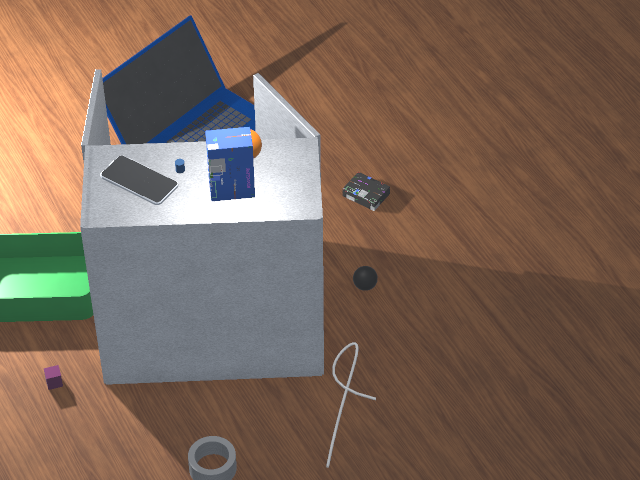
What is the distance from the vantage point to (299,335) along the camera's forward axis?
4.076 meters

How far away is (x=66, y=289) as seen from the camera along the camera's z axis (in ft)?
14.329

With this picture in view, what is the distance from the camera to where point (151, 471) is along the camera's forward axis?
13.142 ft

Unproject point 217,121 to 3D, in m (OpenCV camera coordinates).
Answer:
(-0.269, -0.311, 4.750)

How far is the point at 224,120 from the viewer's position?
4.752m

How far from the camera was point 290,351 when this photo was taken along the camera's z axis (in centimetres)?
411.6

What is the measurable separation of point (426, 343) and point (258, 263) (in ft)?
1.829

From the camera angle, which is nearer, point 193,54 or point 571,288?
point 571,288

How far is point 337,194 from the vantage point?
15.037ft

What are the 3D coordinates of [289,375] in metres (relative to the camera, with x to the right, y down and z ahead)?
(-0.070, 0.313, 4.180)

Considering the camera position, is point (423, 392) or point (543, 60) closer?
point (423, 392)

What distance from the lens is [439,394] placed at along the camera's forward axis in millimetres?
4147

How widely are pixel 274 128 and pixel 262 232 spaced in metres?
0.396

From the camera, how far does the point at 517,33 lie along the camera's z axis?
5.000 m

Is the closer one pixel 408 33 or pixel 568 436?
pixel 568 436

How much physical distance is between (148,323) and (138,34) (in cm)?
124.8

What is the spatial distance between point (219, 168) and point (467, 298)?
0.856 metres

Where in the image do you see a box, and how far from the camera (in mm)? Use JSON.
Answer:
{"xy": [230, 163], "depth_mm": 3760}
